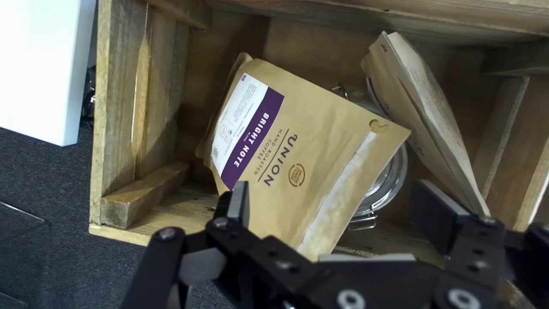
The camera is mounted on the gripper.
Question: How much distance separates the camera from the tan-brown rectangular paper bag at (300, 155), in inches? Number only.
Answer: 8.6

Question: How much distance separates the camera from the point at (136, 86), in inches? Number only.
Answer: 9.8

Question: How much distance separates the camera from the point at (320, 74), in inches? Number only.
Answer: 12.8

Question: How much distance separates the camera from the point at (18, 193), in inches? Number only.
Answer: 52.8

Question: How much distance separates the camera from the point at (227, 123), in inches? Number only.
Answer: 11.2

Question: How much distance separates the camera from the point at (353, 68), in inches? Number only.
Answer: 12.6

